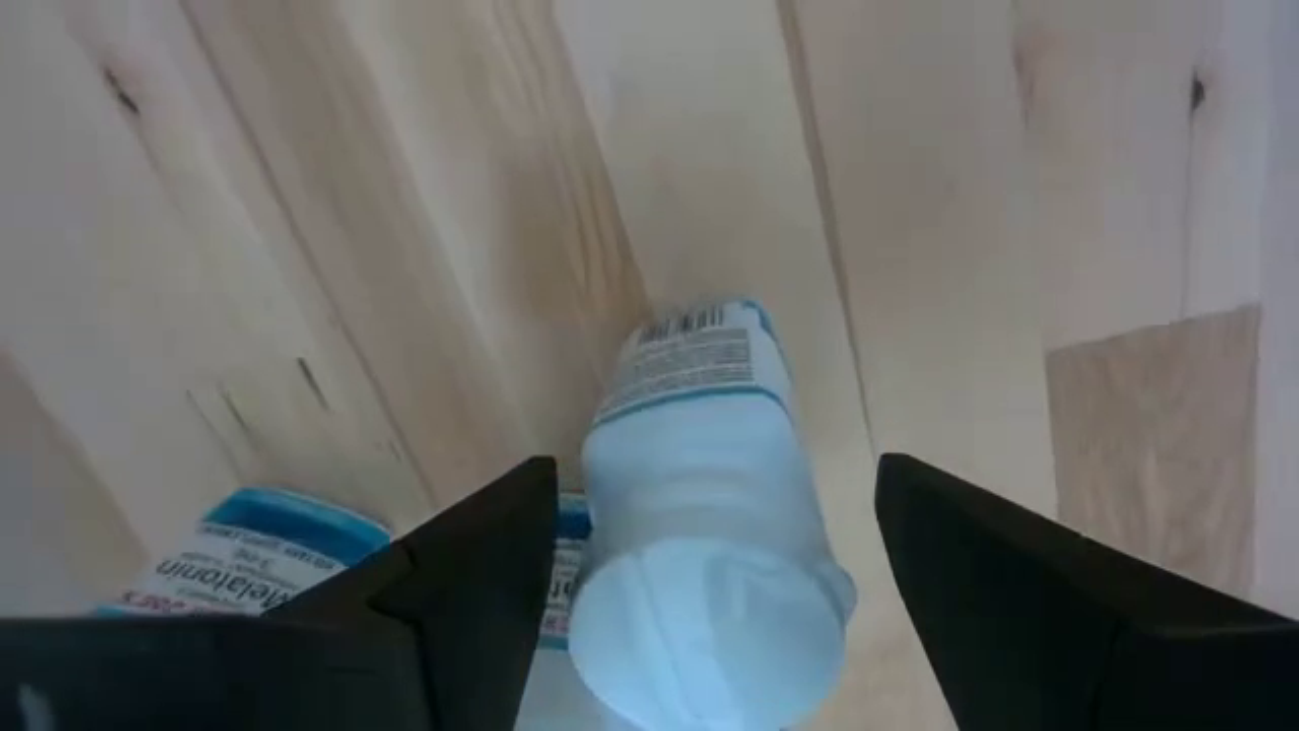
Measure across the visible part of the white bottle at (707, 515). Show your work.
True size ≈ 3.4 cm
Opposite edges: (591, 515), (821, 515)
Size in pixels = 821 - 591 = 230 px
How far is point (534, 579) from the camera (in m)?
0.091
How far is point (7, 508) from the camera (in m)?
0.203
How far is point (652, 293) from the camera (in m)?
0.158
